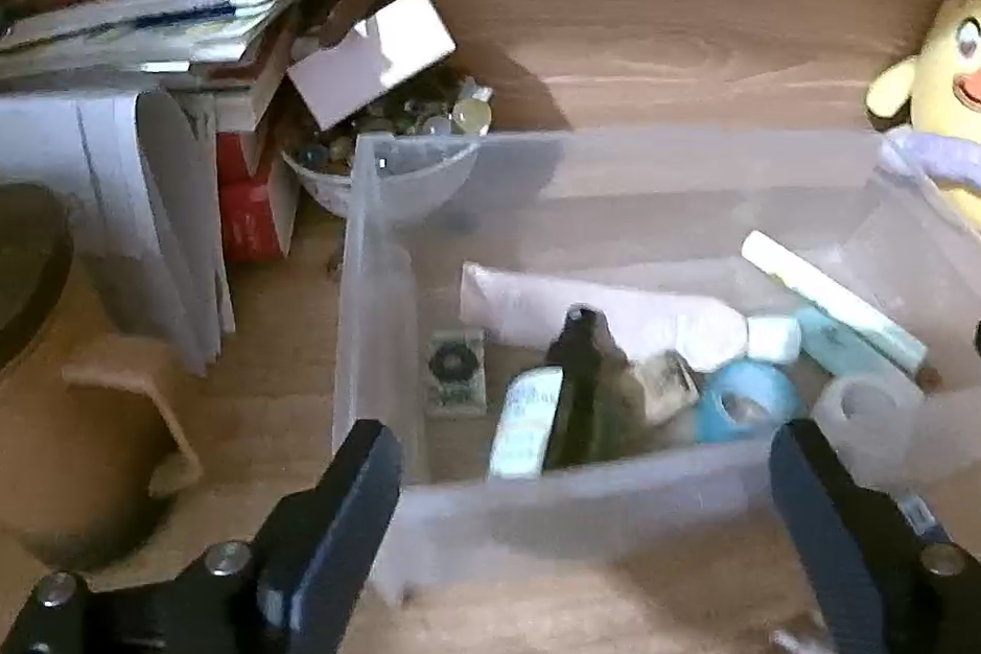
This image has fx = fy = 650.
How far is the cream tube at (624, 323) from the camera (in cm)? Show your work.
Physical span ~ 15.2 cm
Edge pixels: (461, 299), (800, 349)
Span in pixels = sqrt((800 - 461)**2 + (349 - 299)**2) = 343 px
Depth = focal length * physical span / span in pixels = 650 * 15.2 / 343 = 28.8 cm
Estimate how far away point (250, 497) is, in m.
0.205
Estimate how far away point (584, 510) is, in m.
0.161
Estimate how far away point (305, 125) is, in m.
0.278
